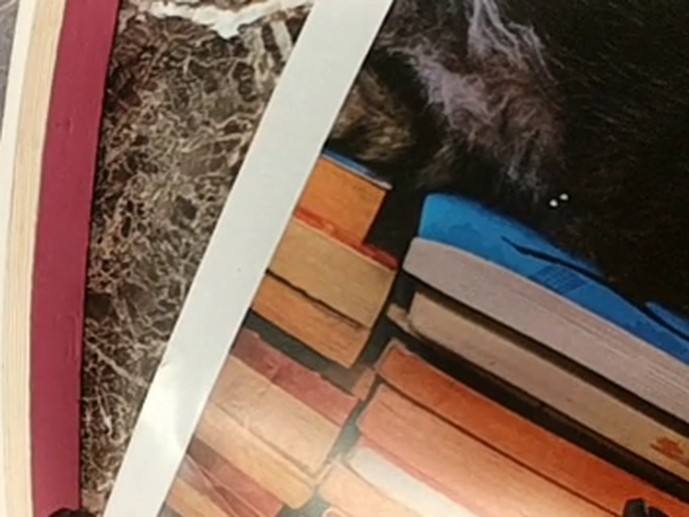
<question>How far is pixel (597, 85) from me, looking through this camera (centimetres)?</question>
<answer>11.2cm</answer>
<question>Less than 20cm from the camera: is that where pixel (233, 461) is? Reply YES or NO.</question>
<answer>YES</answer>
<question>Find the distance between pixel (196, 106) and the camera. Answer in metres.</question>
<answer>0.161m</answer>
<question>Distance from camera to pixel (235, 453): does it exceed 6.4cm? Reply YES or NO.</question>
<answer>YES</answer>
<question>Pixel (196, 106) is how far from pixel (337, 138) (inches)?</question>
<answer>1.7in</answer>
